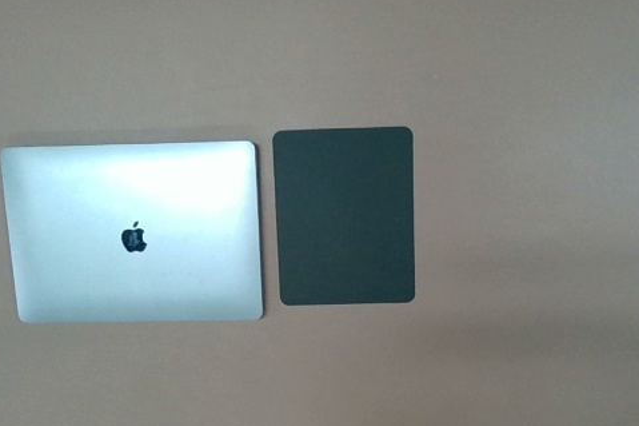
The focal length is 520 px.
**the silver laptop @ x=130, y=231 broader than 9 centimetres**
yes

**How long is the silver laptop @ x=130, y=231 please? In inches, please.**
12.0

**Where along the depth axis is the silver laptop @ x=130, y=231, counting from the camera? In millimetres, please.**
618

